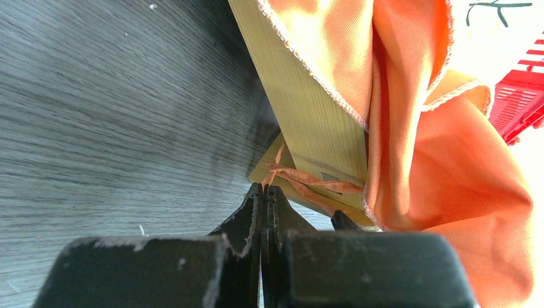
Need the closer of pixel <186, 81> and pixel <530, 192> to the camera.
Pixel <530, 192>

Tell me the distance between the camera and pixel <373, 35>.
0.095 meters

Of pixel <272, 194> and pixel <238, 173>, is the latter farther from the camera?
Yes

Estimate the camera's range to pixel <130, 211>.
0.148 meters

Along the viewing direction, how far away is pixel <230, 87>?
0.182 meters

If I drew a straight line from pixel <186, 81> to pixel <530, 192>, how long would it be?
0.156 meters

Let me check the distance from pixel <230, 87> to pixel <238, 173>.
0.069 meters

